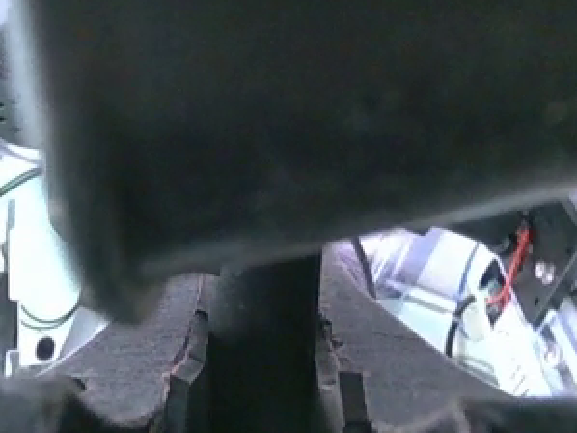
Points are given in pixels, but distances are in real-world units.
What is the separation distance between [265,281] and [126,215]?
31 millimetres

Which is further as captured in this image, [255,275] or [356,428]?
[255,275]

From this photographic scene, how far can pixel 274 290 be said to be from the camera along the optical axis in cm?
9.2

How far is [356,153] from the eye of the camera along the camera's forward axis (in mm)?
64

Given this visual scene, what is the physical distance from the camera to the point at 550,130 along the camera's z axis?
0.210 feet

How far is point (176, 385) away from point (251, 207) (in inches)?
1.08

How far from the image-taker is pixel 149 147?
6.0cm

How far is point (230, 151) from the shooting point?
62 millimetres

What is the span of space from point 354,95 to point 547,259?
46.2cm

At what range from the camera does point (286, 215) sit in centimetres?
6.6

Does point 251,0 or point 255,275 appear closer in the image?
point 251,0

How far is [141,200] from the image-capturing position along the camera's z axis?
6.3 cm

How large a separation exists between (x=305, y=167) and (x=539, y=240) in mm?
480

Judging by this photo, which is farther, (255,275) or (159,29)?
(255,275)

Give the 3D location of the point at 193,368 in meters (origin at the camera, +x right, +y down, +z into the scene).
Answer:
(-0.011, 0.018, 0.090)

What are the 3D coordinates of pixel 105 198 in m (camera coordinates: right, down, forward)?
(-0.015, -0.002, 0.062)

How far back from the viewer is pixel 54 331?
35.52 inches

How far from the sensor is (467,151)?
6.5 cm

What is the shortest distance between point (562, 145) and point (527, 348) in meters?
0.451

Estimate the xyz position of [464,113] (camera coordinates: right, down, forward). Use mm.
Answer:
(15, -9, 62)

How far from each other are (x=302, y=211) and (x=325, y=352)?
34mm
